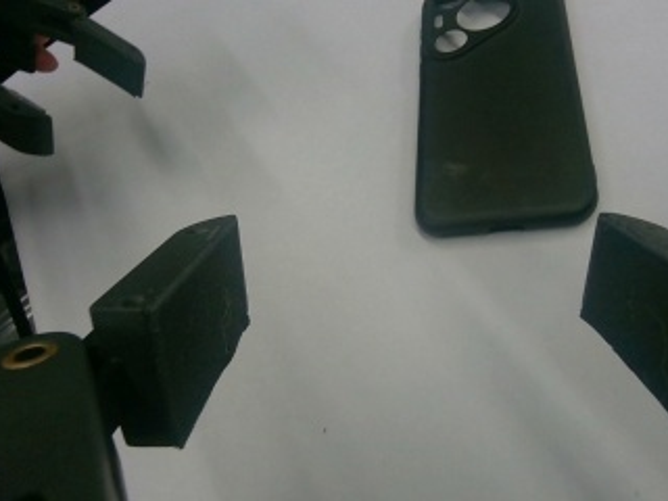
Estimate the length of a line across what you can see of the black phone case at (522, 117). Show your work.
True span ≈ 7.6 cm
Edge pixels: (420, 117), (583, 117)
Apparent span = 583 − 420 = 163 px
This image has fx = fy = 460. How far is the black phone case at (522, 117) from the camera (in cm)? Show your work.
Depth = focal length × true span / apparent span = 460 × 7.6 / 163 = 21.4 cm
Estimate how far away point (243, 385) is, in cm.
20.4
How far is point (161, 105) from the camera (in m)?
0.32
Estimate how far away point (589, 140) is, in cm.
20.5
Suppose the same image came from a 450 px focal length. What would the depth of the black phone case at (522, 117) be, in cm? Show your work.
Depth = focal length × true span / apparent span = 450 × 7.6 / 163 = 21.0 cm
